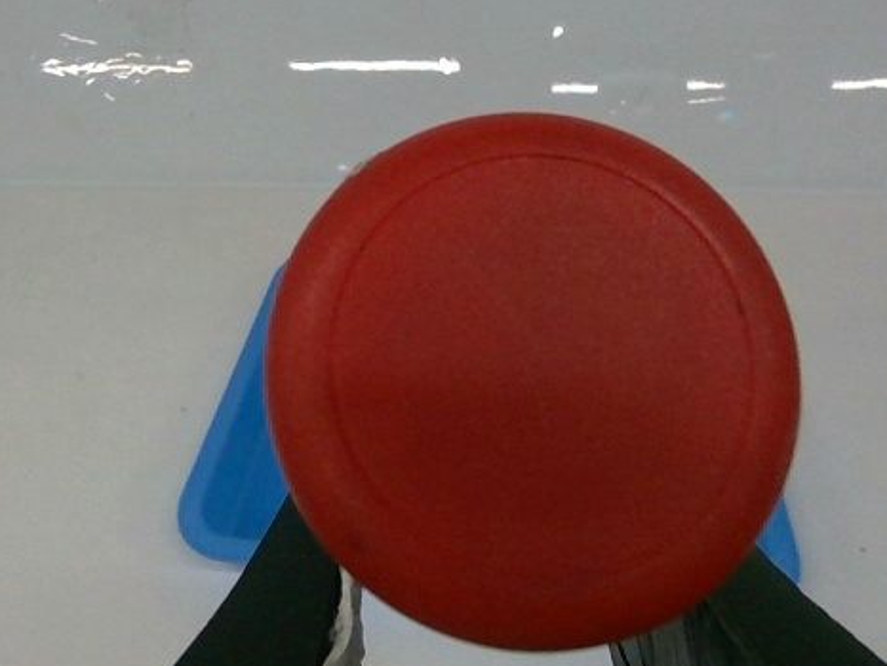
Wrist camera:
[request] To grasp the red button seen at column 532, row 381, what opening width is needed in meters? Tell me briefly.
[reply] I'd put it at 0.045 metres.
